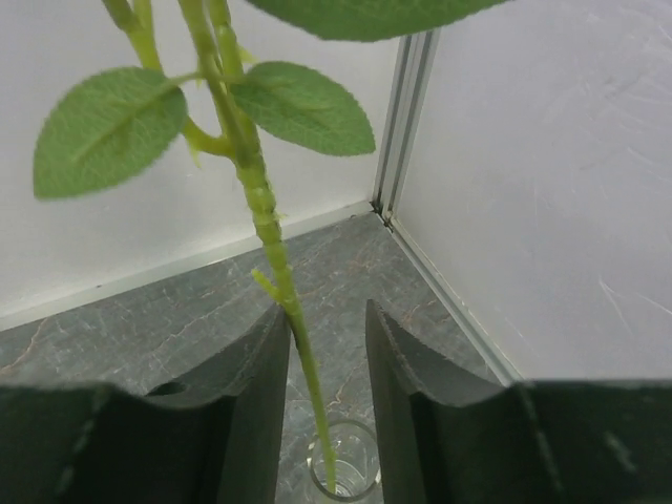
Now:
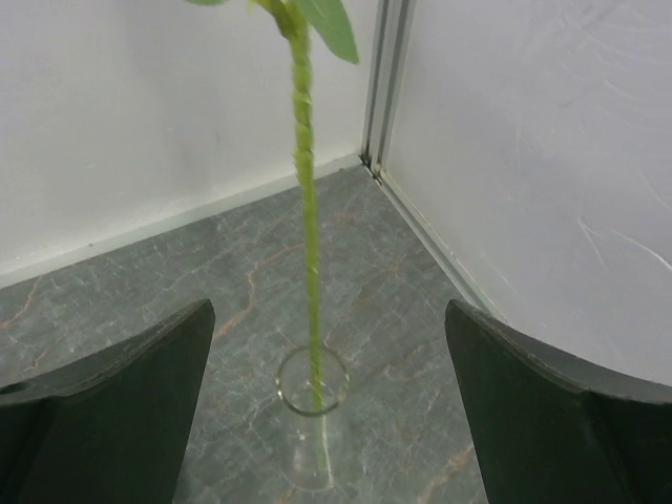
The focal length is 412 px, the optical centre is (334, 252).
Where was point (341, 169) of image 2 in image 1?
[353, 216]
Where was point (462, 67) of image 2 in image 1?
[479, 125]
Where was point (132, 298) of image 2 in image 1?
[139, 344]
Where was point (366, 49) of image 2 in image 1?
[383, 103]
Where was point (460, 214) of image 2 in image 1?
[474, 266]
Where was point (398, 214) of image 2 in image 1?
[410, 263]
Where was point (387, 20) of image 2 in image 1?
[405, 77]
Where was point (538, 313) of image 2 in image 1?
[555, 371]
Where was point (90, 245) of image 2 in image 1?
[98, 287]
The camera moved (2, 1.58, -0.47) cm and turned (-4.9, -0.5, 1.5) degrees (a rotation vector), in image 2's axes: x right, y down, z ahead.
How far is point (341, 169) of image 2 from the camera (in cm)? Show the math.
Match in image 1: (353, 216)
Lens distortion: small
With the camera's turn undone = (353, 216) rotated by (4.9, 0.5, -1.5) degrees = (355, 180)
Disparity in x = 355 − 341 = 14 px
Pixels from centre = 355 − 334 = 21 px
Depth = (focal length × move right − pixels from centre × move ahead) ÷ disparity = (412 × 2 − 21 × (-0.47)) ÷ 14 = (824 − (-9.87)) ÷ 14 = 833.87 ÷ 14 = 59.6 cm
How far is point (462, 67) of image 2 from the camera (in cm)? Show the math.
Match in image 1: (479, 125)
Lens distortion: small
With the camera's turn undone = (479, 125) rotated by (4.9, 0.5, -1.5) degrees = (484, 81)
Disparity in x = 484 − 462 = 22 px
Pixels from centre = 484 − 334 = 150 px
Depth = (focal length × move right − pixels from centre × move ahead) ÷ disparity = (412 × 2 − 150 × (-0.47)) ÷ 22 = (824 − (-70.5)) ÷ 22 = 894.5 ÷ 22 = 40.7 cm
